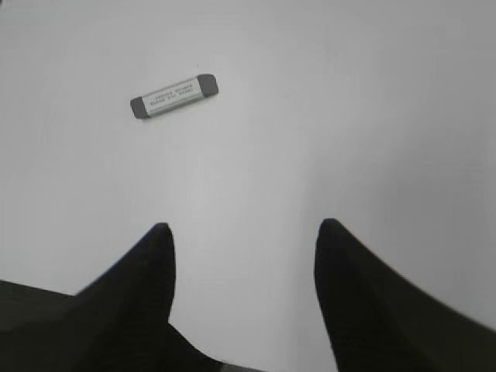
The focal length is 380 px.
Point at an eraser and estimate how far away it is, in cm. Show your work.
Pixel: (157, 102)
Edge pixels: (133, 111), (216, 81)
Apparent size = sqrt((216 - 133)^2 + (111 - 81)^2) = 88 px
True size: about 6.3 cm
Distance = focal length * true size / apparent size = 380 * 6.3 / 88 = 27.2 cm
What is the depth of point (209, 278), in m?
0.282
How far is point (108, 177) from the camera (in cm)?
29.1
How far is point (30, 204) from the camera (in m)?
0.301
